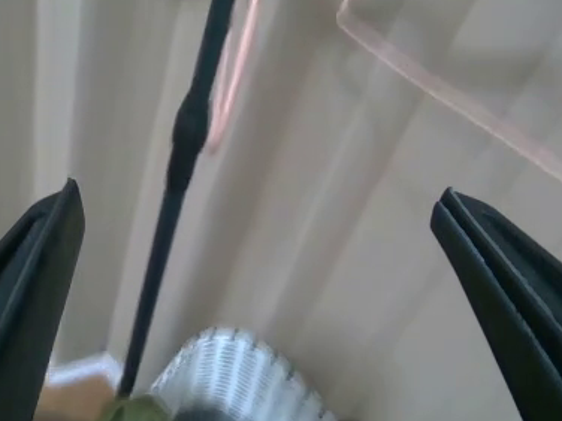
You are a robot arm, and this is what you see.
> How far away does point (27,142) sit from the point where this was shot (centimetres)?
75.0 centimetres
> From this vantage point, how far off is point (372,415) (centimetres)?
106.1 centimetres
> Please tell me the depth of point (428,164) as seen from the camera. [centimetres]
69.5 centimetres
